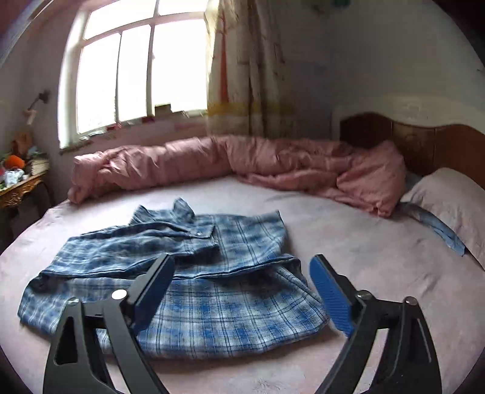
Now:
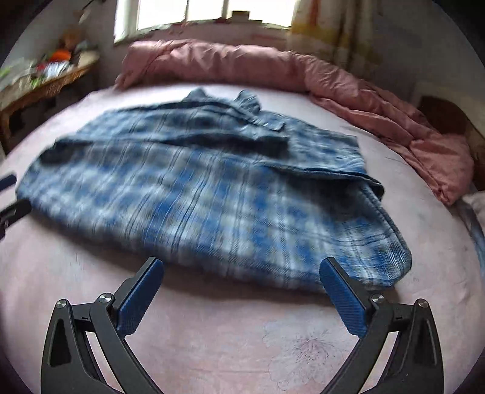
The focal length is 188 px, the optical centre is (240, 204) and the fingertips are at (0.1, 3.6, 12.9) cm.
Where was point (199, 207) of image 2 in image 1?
[165, 322]
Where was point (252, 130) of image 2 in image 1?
[188, 244]
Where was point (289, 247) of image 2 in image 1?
[229, 332]
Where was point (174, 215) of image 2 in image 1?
[151, 330]
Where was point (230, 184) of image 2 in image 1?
[181, 299]
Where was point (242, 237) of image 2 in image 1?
[195, 334]
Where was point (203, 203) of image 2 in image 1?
[166, 318]
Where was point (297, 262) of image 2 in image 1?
[235, 340]
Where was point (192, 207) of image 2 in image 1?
[161, 322]
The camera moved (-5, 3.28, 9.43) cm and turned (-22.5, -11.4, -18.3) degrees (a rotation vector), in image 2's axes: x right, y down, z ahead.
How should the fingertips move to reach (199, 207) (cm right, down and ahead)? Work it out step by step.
In image 1: (165, 322)
Lens distortion: too large to triangulate
Depth by eye ≈ 16.6 cm
Right of the camera ≈ -3.8 cm
Down from the camera ≈ 0.3 cm
Offset = (right, down, depth) - fingertips = (-3.8, 0.3, 16.6) - (0.1, 3.6, 12.9) = (-3.9, -3.3, 3.7) cm
Between the fingers? no
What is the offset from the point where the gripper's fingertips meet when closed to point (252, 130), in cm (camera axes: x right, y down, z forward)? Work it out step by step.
In image 1: (188, 244)
Lens distortion: too large to triangulate
Depth by eye ≈ 30.4 cm
Right of the camera ≈ 2.0 cm
Down from the camera ≈ -12.8 cm
Offset = (right, down, depth) - fingertips = (2.0, -12.8, 30.4) - (0.1, 3.6, 12.9) = (1.9, -16.4, 17.5) cm
Between the fingers? no
